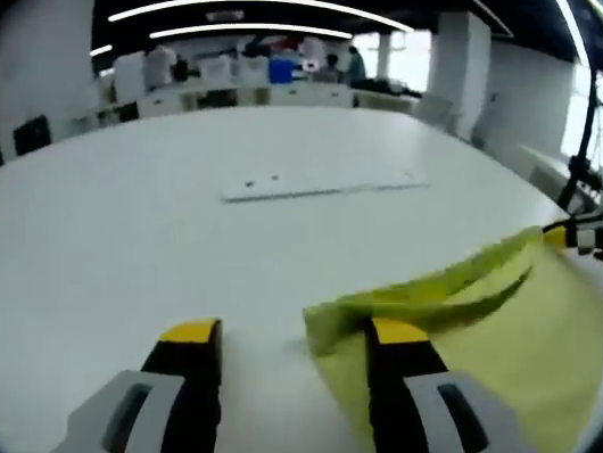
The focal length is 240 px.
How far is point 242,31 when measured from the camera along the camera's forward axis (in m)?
4.12

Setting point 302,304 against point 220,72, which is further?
point 220,72

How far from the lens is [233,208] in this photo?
9.02 inches

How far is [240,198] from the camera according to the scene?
24.6cm

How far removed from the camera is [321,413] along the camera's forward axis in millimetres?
90

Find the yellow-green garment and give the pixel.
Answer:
(510, 328)

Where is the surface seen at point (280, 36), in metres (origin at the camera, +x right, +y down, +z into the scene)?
(-0.449, -4.495, 4.442)

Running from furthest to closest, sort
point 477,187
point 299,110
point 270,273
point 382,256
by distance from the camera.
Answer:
point 299,110 > point 477,187 > point 382,256 > point 270,273

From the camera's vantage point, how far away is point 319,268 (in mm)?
173

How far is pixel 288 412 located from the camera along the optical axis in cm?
9.0

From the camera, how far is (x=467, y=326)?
0.12 m

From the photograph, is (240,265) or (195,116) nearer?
(240,265)

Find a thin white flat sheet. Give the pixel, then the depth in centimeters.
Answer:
(322, 186), 28.0 centimeters

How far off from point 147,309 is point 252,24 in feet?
20.14

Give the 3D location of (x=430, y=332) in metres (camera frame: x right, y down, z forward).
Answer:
(0.078, 0.064, 0.121)

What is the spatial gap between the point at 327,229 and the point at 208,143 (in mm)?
310

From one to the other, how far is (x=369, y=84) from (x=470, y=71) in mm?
2261

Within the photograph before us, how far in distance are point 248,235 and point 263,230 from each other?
14 mm

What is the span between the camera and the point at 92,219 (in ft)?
0.64
